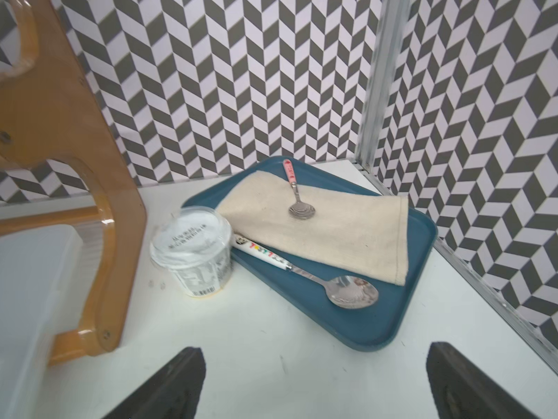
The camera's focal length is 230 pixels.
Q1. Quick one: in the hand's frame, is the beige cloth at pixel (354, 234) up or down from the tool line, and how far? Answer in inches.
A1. down 2.5 inches

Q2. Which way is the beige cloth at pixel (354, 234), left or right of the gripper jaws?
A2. right

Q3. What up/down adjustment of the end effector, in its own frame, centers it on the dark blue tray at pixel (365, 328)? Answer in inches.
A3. down 3.8 inches

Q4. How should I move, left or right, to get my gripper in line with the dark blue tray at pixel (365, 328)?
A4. right

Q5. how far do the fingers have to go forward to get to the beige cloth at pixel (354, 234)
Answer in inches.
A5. 7.5 inches

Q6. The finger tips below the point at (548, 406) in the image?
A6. no

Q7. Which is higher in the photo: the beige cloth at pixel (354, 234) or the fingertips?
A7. the beige cloth at pixel (354, 234)

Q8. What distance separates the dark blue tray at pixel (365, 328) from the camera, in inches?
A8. 8.6 inches

